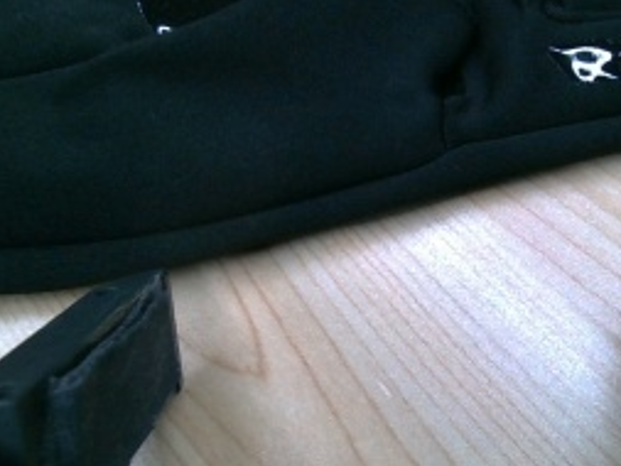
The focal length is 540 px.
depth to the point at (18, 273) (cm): 11.1
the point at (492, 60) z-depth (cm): 11.9
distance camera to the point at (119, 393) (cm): 7.0
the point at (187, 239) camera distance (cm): 11.2
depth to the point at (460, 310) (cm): 10.3
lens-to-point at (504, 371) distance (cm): 9.6
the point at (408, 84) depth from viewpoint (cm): 11.6
